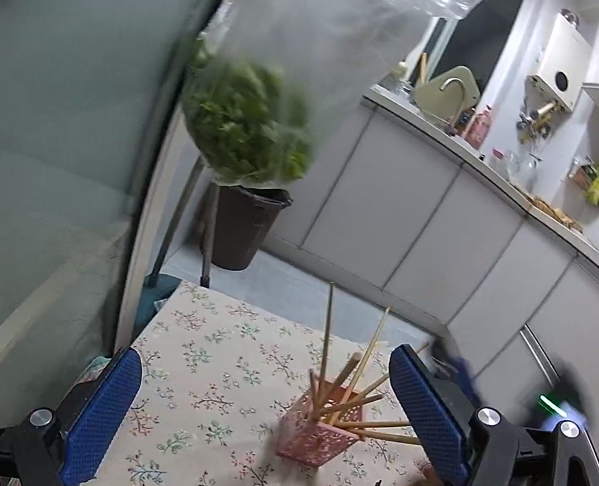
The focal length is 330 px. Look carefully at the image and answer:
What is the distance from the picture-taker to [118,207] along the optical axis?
29.7cm

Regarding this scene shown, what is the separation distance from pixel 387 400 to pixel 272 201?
2.297ft

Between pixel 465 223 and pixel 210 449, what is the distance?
4.105 feet

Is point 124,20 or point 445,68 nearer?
point 124,20

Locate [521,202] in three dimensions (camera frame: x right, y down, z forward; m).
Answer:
(0.950, -0.183, 1.150)

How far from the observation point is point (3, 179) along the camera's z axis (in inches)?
4.80

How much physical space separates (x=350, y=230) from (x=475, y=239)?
55.0 centimetres

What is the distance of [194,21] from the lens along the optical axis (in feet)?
0.82

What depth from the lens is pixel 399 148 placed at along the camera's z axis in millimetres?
1148

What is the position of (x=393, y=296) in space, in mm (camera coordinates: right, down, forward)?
(422, 232, 1400)

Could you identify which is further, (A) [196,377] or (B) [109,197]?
(A) [196,377]

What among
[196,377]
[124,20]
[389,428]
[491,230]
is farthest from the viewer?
[491,230]

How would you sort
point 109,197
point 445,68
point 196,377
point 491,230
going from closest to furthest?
point 109,197 < point 196,377 < point 491,230 < point 445,68

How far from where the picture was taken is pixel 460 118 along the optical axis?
1.57 meters

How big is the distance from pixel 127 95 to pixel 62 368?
285mm

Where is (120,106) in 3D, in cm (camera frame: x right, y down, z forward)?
(-14.1, -11.4, 22.0)

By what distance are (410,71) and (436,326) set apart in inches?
53.62

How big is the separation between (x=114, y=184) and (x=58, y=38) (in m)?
0.17

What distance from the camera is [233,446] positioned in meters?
0.34

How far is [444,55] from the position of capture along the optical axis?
1.56 m

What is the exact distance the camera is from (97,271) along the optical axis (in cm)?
29.1

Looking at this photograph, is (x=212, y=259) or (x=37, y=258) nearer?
(x=37, y=258)

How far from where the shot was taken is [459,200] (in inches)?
47.19
